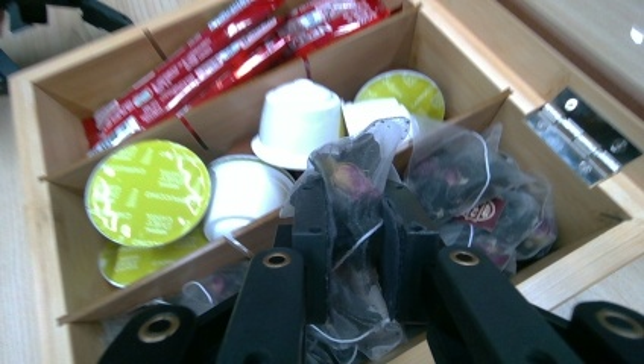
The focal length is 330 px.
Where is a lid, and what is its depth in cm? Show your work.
Position in the image: (148, 184)
Edge pixels: (85, 193), (210, 193)
Size in the image = 210 - 85 = 125 px
Real size ≈ 5.4 cm
Depth = focal length · real size / size in the image = 330 · 5.4 / 125 = 14.3 cm
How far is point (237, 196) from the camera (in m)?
0.16
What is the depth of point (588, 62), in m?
0.13
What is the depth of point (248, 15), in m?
0.19
